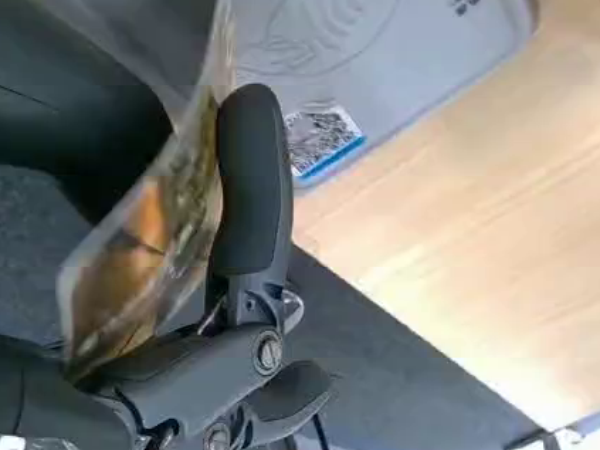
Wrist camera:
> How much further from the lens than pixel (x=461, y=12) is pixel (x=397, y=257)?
13.1 centimetres
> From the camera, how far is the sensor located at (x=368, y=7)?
14.5 centimetres
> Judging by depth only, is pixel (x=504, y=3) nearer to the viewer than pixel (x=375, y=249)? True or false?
True
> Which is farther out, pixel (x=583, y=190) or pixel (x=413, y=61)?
Pixel (x=583, y=190)
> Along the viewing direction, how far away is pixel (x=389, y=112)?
17.1 centimetres
